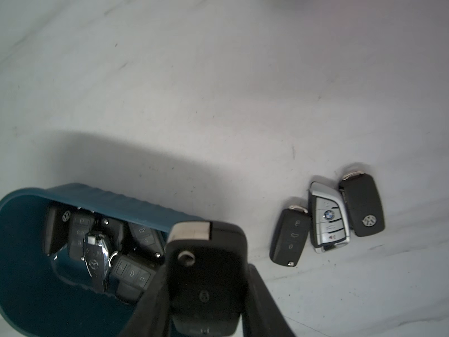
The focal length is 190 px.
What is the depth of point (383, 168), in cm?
20.8
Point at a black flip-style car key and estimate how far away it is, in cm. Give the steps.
Pixel: (207, 247)
Edge pixels: (166, 278), (246, 278)
Apparent size = 246 - 166 = 80 px
True size: about 3.0 cm
Distance = focal length * true size / apparent size = 190 * 3.0 / 80 = 7.1 cm
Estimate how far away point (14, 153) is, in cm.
24.0
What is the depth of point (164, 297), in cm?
6.8
